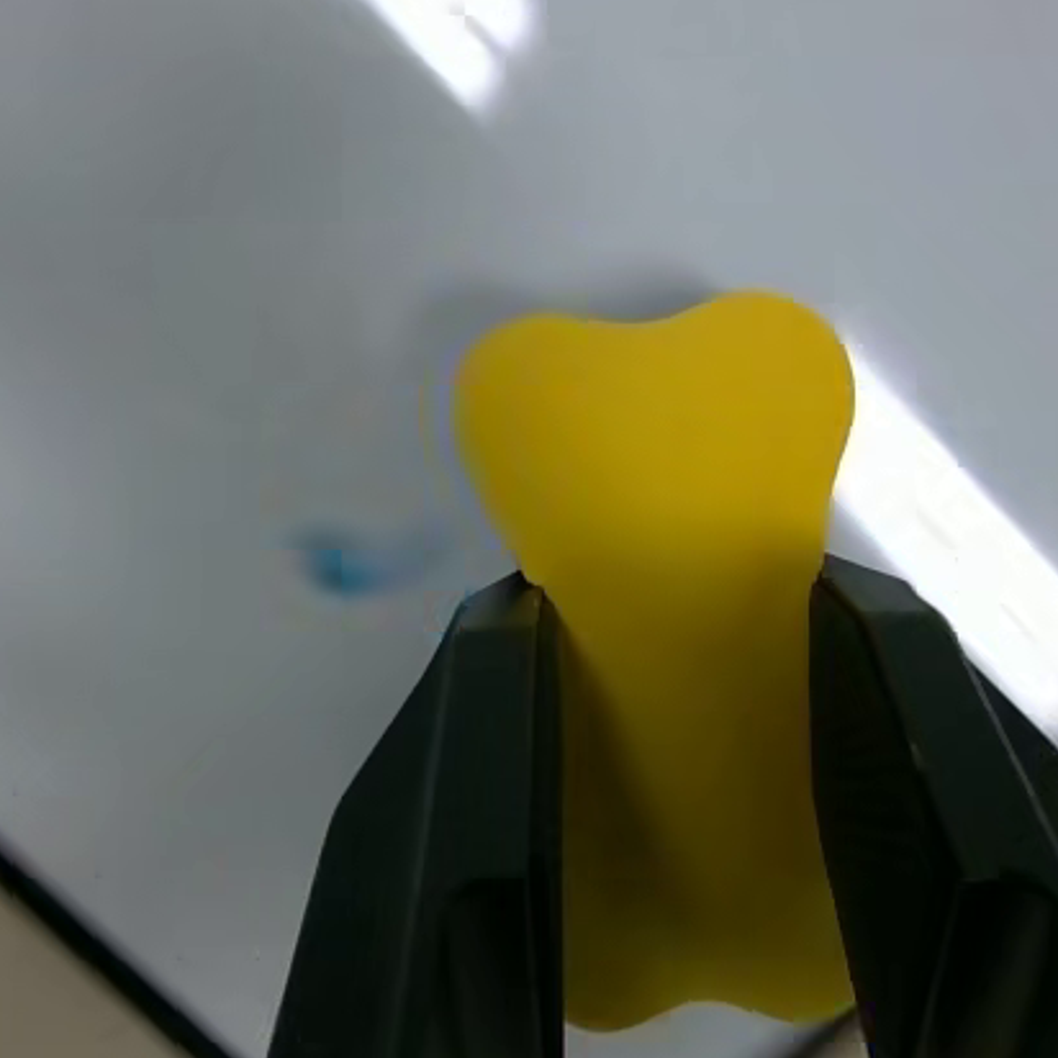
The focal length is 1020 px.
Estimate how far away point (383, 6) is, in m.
0.10
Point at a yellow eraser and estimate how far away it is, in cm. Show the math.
Position in the image: (653, 432)
Opposite edges: (651, 322), (679, 1005)
Span in the image = sqrt((679 - 651)**2 + (1005 - 322)**2) = 684 px
Physical span ~ 6.2 cm
Depth = focal length * physical span / span in the image = 1020 * 6.2 / 684 = 9.2 cm
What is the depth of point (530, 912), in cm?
6.4
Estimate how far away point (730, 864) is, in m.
0.09
